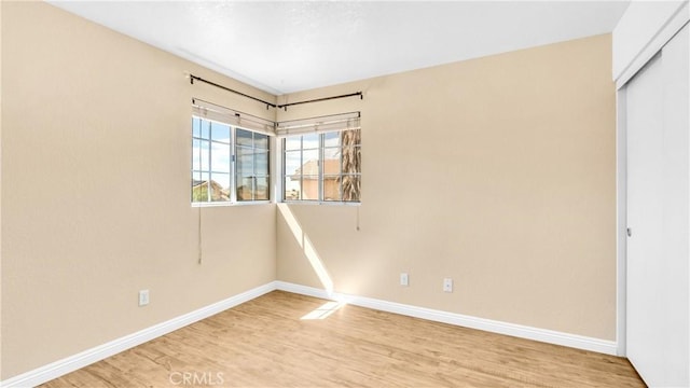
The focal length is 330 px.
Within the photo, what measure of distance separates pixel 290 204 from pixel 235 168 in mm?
788

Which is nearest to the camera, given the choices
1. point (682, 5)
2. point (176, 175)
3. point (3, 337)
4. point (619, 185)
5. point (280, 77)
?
point (682, 5)

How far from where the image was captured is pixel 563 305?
2.60m

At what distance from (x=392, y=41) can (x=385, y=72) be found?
67cm

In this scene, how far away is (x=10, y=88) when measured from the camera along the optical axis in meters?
1.95

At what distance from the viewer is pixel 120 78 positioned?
2.48m

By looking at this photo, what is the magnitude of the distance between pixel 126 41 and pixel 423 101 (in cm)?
253

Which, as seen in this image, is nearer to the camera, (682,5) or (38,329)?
(682,5)

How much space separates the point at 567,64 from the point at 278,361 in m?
3.16

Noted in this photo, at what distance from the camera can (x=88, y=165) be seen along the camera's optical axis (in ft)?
7.57

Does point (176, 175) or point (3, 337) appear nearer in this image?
point (3, 337)

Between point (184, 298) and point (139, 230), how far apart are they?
0.78 m

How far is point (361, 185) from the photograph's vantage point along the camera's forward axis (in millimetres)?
3498

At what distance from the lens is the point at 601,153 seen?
2.47 m

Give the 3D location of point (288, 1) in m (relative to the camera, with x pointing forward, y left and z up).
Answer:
(2.08, 0.36, 1.22)

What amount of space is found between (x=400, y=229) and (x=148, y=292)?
90.3 inches

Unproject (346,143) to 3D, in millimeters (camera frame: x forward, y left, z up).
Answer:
(3691, -18, 566)

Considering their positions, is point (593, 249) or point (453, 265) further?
point (453, 265)

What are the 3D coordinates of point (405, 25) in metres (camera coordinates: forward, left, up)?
(2.37, -0.44, 1.22)

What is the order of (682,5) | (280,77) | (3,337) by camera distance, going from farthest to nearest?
(280,77) > (3,337) > (682,5)

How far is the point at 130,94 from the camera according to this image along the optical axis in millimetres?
2549

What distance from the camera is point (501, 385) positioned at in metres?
2.05

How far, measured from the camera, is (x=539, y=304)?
2.68 meters
